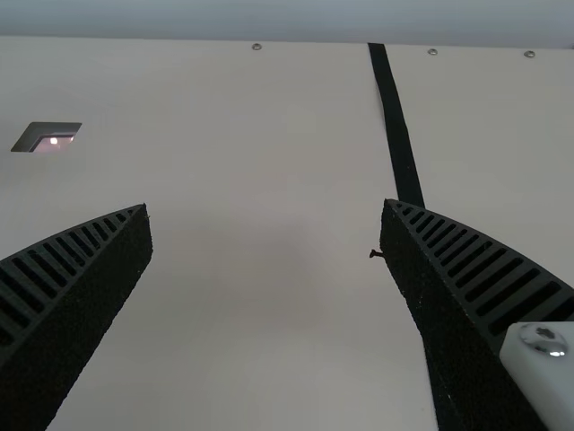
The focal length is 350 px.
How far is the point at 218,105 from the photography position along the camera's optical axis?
44.3cm

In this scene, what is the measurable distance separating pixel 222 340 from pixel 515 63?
0.551 meters

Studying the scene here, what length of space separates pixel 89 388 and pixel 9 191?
0.233 metres

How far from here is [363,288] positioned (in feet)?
0.972

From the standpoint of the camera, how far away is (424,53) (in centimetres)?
52.1

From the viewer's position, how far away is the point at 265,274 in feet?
0.996

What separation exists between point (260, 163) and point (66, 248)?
29.9 centimetres

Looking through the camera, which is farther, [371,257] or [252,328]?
[371,257]

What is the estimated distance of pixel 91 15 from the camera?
55.7 cm

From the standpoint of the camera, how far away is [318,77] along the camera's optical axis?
481mm

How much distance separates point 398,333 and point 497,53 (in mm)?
479

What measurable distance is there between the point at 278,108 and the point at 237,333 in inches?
11.10

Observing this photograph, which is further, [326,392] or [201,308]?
[201,308]

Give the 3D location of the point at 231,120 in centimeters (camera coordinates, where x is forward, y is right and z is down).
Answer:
(42.5, -6.8, -11.4)

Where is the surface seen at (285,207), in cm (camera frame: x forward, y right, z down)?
(34.6, -0.2, -0.7)

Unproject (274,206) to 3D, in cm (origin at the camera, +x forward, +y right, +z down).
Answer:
(34.8, -1.3, -0.9)

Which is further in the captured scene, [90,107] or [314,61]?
[314,61]

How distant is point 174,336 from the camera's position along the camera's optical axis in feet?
0.890

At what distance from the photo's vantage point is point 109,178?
36.9 cm

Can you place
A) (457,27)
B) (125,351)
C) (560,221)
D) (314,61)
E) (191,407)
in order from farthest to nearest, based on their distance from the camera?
(457,27), (314,61), (560,221), (125,351), (191,407)

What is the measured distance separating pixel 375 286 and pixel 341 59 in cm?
35.6

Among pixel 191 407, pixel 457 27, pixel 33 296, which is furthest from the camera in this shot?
pixel 457 27

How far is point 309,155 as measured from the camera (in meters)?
0.390
